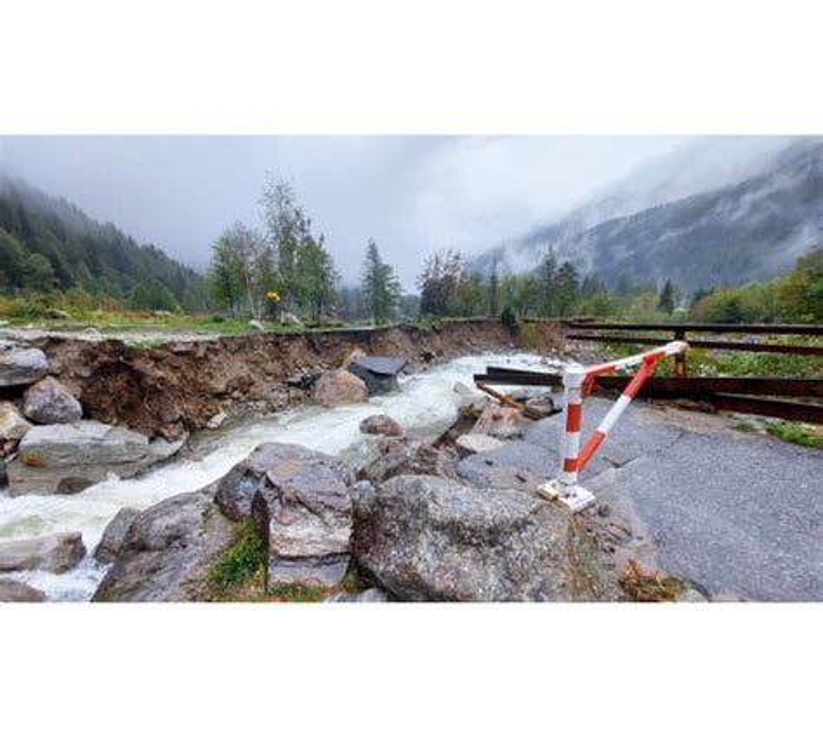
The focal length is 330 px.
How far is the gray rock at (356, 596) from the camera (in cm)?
187.6
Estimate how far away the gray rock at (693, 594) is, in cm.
180.3
